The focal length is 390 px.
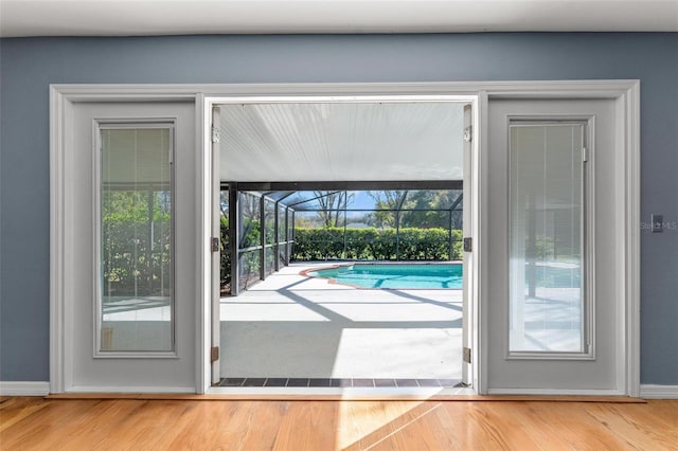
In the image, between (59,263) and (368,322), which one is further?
(368,322)

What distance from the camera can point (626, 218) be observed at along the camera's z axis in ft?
8.12

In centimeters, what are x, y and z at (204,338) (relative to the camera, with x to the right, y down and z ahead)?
(-88, 74, 255)

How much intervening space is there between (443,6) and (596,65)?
3.65ft

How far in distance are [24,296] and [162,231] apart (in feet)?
3.21

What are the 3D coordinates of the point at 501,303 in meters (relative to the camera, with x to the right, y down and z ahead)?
(1.07, 0.51, 2.56)

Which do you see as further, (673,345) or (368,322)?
(368,322)

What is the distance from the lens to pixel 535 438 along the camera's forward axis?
2.02m

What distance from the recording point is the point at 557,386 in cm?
254

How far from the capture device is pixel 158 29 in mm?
2477

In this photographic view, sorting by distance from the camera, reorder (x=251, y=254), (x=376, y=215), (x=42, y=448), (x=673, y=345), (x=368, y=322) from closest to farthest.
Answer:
1. (x=42, y=448)
2. (x=673, y=345)
3. (x=368, y=322)
4. (x=251, y=254)
5. (x=376, y=215)

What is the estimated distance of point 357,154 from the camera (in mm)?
5598

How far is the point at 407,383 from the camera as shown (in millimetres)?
2771

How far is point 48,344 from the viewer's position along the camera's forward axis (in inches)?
100

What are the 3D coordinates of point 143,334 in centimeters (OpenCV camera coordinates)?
(-131, 73, 262)

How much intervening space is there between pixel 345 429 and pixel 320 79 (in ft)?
6.90

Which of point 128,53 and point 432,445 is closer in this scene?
point 432,445

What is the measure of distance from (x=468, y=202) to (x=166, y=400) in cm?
234

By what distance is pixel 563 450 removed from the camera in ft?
6.28

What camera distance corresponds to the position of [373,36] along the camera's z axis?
8.30 feet

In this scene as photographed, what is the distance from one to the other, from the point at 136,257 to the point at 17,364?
1.02 meters

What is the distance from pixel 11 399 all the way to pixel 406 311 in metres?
4.13

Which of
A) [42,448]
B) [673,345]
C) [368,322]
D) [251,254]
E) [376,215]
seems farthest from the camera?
[376,215]
